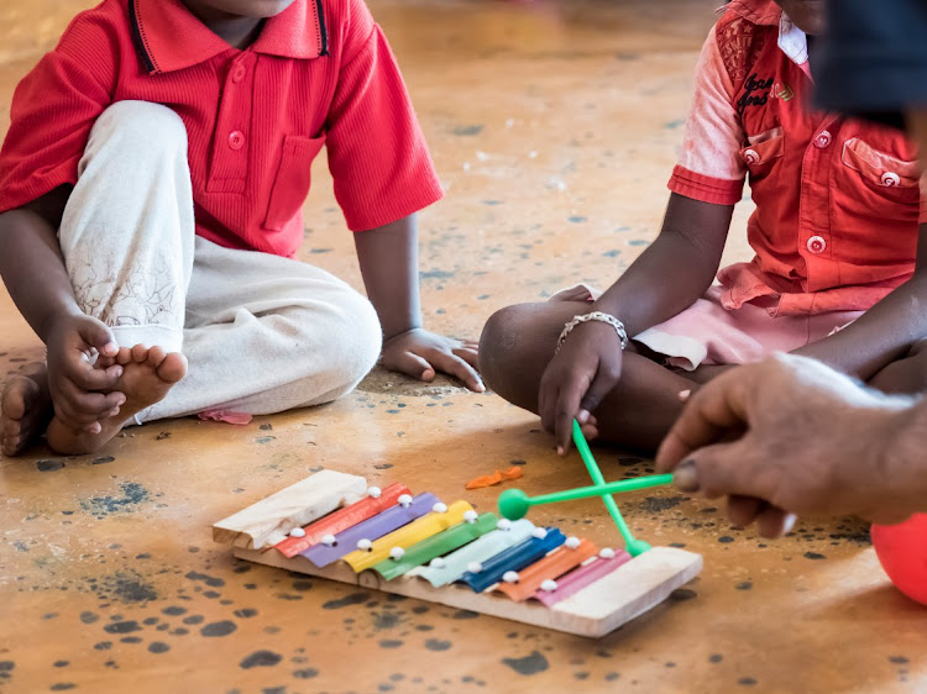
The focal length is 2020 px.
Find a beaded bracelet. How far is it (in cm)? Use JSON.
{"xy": [593, 317], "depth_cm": 157.8}
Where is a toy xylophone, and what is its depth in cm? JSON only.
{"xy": [454, 556], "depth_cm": 141.5}
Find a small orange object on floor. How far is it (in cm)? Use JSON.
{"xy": [495, 478], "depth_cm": 157.7}
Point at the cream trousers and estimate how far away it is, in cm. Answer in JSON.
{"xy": [203, 282], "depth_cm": 179.5}
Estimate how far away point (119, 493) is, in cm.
157.1
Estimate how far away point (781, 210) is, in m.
1.625
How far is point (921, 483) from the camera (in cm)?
110.0
